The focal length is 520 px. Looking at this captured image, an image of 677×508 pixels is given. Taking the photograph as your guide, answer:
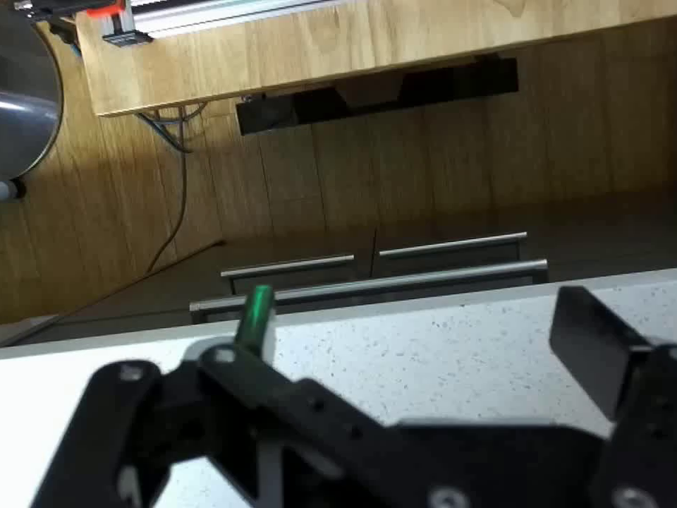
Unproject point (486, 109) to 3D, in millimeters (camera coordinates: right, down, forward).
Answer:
(332, -326, 1184)

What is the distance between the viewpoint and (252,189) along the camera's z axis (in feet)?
4.170

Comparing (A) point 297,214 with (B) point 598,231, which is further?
(A) point 297,214

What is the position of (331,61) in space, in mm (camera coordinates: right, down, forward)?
(-8, -205, 549)

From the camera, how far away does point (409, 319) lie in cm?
40.5

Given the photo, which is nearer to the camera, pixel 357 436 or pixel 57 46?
pixel 357 436

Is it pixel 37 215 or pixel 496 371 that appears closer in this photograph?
pixel 496 371

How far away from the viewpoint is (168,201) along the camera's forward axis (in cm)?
129.9

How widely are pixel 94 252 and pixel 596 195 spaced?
1235mm

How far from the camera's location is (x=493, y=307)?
15.62 inches

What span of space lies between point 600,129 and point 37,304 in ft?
4.870

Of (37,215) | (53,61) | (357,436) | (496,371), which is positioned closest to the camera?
(357,436)

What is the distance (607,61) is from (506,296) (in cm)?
97.5

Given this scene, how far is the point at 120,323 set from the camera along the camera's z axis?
0.511 metres

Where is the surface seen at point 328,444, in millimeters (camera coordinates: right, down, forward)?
(-2, 30, 82)

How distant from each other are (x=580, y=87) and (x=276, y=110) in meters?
0.670

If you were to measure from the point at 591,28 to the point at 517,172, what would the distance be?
27.64 inches

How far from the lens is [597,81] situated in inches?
45.34

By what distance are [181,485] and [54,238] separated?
1.127 metres

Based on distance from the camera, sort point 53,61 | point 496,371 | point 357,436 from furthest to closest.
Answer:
point 53,61 → point 496,371 → point 357,436

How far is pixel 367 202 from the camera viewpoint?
1247 millimetres

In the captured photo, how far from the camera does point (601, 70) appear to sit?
1.147 meters

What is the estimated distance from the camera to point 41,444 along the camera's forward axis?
448mm
